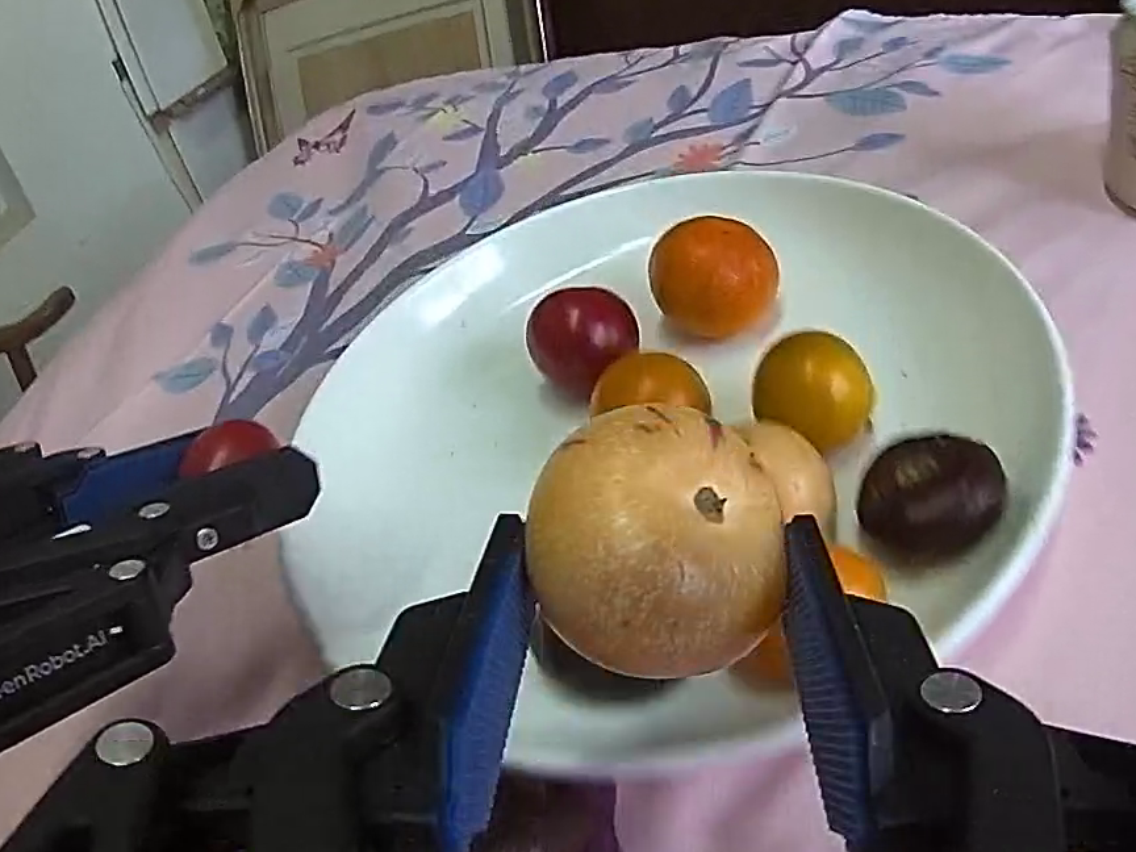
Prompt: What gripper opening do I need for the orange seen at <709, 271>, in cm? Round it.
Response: 4

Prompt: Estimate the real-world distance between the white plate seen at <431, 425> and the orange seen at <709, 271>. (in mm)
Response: 120

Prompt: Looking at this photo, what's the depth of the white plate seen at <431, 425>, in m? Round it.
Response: 0.30

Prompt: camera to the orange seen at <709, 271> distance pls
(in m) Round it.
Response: 0.28

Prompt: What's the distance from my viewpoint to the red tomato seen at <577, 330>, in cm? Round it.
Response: 28

